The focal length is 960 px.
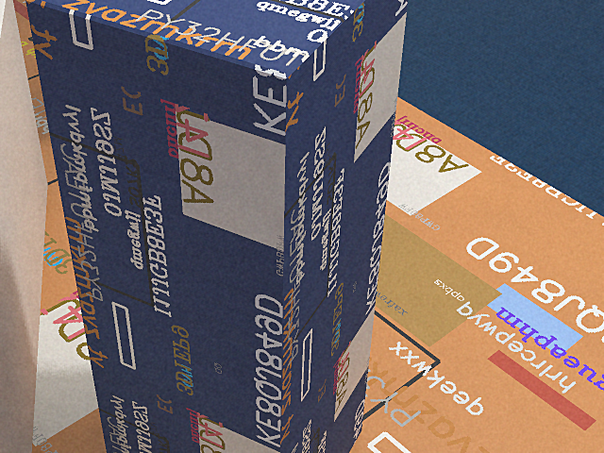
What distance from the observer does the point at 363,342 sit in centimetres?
35.2

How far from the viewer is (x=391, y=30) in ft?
0.869

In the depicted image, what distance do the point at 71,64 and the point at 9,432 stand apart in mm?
160

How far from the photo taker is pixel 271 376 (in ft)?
0.911

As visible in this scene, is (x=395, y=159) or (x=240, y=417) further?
(x=395, y=159)

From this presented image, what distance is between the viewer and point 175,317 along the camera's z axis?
0.283m

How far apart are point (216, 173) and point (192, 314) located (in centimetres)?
5.7

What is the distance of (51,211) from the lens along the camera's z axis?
1.640 feet

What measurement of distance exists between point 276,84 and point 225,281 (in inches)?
2.75

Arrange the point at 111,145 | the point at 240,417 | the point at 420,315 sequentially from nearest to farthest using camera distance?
1. the point at 111,145
2. the point at 240,417
3. the point at 420,315

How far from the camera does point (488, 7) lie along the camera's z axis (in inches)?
80.64

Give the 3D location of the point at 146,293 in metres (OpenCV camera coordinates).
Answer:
(-0.046, 0.020, 0.283)

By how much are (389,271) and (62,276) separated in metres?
0.159

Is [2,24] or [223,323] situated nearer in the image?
[223,323]

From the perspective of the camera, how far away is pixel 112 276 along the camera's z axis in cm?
28.6

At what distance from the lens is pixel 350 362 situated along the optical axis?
34.4 centimetres

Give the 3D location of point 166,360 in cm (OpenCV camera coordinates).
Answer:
(-4.2, 4.2, 29.9)

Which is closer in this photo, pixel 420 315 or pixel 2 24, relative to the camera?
pixel 2 24

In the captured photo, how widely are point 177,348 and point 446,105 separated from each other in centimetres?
152.0

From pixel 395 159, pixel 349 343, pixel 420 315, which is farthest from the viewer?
pixel 395 159

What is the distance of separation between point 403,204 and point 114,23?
30.5 centimetres

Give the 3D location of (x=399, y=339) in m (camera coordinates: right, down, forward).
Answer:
(0.045, 0.052, 0.438)

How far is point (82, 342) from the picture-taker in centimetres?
43.2
